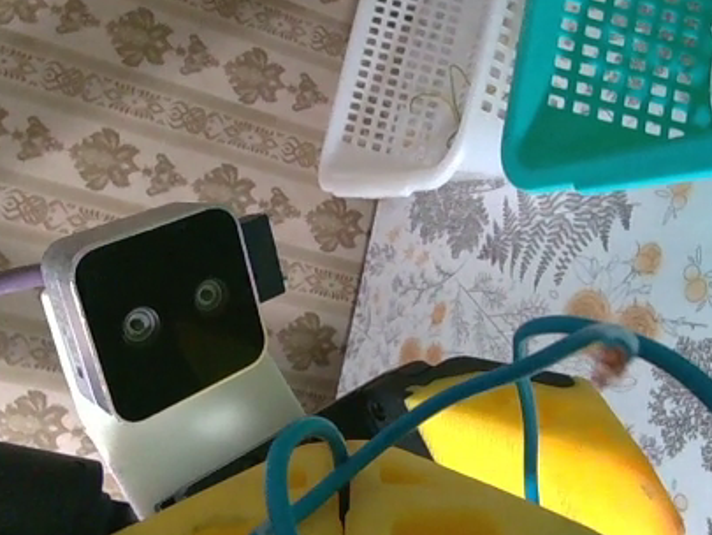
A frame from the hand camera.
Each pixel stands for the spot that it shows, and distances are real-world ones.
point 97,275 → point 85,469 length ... 103 millimetres
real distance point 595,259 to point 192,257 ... 323 millimetres
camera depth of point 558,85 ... 348 millimetres
